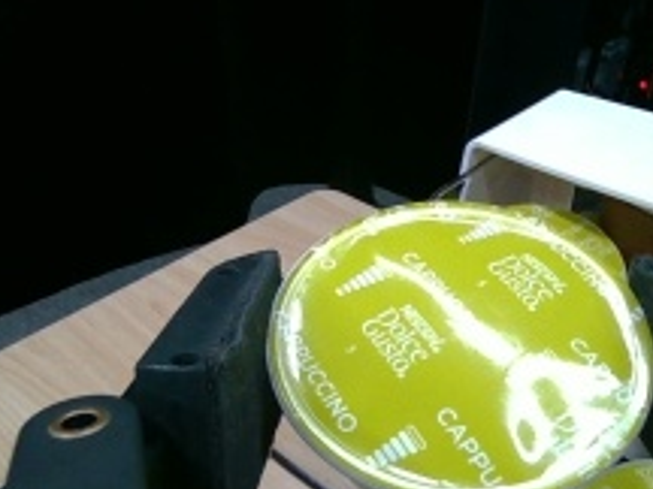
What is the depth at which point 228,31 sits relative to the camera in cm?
147.8

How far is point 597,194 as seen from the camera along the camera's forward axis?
0.733 ft

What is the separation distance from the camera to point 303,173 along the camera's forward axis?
181.3 centimetres

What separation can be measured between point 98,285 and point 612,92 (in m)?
1.447

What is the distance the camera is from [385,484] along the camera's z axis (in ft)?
0.240

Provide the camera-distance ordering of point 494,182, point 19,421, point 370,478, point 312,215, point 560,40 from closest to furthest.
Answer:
point 370,478 < point 494,182 < point 19,421 < point 312,215 < point 560,40

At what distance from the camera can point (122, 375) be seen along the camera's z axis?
0.480 meters

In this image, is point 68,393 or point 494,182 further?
point 68,393

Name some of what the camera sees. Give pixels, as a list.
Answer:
- yellow-lidded coffee capsule [461, 363]

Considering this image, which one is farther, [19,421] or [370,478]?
[19,421]

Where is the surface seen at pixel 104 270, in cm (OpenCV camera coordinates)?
(-50.2, 6.2, 156.6)

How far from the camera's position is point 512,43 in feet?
4.056

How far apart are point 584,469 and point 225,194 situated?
5.404 feet

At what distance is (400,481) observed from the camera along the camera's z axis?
73 mm

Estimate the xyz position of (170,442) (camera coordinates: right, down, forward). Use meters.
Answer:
(-0.017, 0.022, 0.072)

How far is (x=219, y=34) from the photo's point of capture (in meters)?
1.472

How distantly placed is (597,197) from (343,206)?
44.5cm

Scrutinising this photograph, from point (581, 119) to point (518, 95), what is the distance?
3.690 feet
